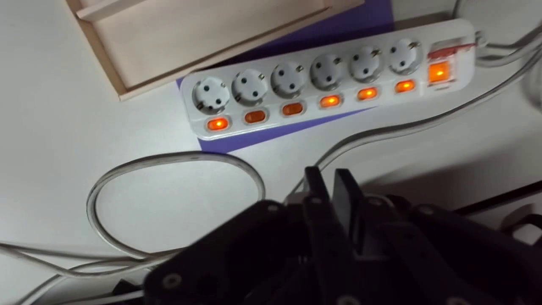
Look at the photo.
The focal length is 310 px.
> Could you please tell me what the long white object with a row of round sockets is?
It is a power strip with switches.
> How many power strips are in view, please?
Just one.
> Depth check: which is nearer the camera, the spot at pixel column 385, row 184 or the main switch at pixel column 439, row 73?
the main switch at pixel column 439, row 73
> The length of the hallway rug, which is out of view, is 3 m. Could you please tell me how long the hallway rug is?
The hallway rug is 3 m long.
> In three-dimensional space, how far apart are the spot at pixel column 360, row 130 and the main switch at pixel column 439, row 73?
approx. 10.6 centimeters
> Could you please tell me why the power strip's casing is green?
It's actually white, not green.
